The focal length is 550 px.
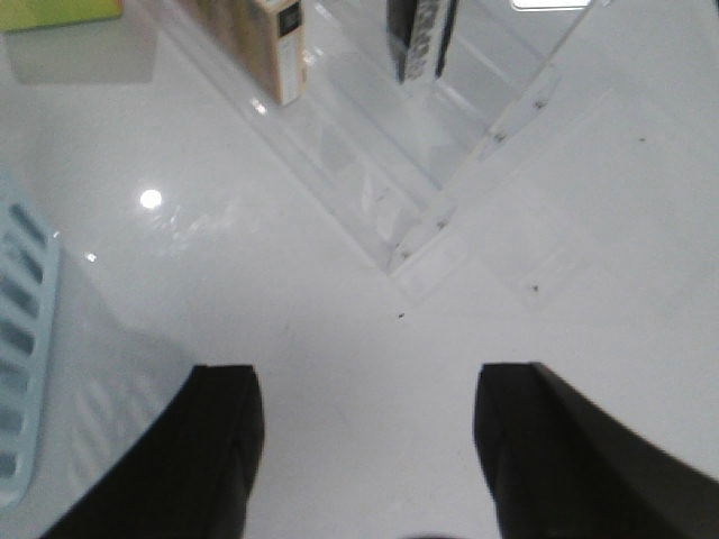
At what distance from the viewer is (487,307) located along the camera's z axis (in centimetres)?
34.8

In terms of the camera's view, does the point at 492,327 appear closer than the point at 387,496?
No

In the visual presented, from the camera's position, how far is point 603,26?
1.459 ft

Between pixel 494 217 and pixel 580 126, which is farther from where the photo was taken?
pixel 580 126

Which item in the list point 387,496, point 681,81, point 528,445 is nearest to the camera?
point 528,445

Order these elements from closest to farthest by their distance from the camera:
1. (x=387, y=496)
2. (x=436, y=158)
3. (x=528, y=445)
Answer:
(x=528, y=445), (x=387, y=496), (x=436, y=158)

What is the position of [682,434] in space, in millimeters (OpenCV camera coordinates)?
(190, 103, 325)

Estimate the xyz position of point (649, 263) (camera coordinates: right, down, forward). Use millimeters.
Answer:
(192, 5, 365)

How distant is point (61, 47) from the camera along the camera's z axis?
1.343 feet

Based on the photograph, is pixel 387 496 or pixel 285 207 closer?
pixel 387 496

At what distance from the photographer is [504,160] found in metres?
0.391

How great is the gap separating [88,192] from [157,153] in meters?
0.051

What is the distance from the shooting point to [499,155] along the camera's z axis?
39.2cm

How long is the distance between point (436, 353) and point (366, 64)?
0.222m

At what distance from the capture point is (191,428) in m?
0.093

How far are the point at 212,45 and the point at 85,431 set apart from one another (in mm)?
278

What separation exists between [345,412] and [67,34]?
342mm

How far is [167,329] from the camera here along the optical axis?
33.4cm

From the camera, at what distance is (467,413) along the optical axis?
12.72 inches

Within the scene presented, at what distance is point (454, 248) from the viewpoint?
0.363 m

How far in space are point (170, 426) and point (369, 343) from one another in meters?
0.247

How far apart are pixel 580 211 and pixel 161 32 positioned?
331 mm

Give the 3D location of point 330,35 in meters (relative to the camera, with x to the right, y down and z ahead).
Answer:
(-0.019, -0.169, 0.426)
